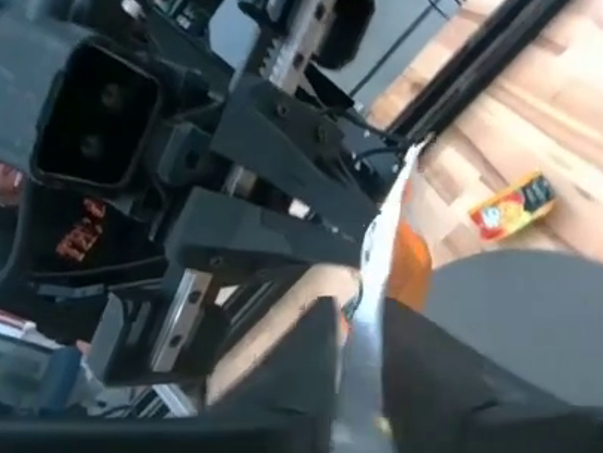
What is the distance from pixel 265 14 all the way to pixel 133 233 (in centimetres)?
125.0

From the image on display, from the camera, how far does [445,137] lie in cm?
57.1

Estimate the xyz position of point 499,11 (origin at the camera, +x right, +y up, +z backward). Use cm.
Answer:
(24.1, 26.2, -58.3)

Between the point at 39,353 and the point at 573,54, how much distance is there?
351.9 centimetres

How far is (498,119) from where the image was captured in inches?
20.44

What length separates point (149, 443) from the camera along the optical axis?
0.035m

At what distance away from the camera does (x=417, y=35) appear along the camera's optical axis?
249.0 centimetres

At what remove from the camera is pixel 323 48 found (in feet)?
0.674

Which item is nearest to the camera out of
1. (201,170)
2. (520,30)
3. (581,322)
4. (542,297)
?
(201,170)

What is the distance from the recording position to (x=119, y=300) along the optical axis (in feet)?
0.599

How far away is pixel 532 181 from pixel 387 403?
1.334 feet

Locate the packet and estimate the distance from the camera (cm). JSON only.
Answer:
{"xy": [380, 240], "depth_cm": 10.5}

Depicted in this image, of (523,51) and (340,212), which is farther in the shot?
(523,51)

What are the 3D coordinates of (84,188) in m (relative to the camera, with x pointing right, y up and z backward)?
(-0.076, 0.013, -0.170)

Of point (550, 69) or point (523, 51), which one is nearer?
point (550, 69)

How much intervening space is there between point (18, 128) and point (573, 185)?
41.5 centimetres

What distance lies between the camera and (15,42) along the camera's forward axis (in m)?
0.146

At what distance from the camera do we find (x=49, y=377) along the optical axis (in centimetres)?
299.6
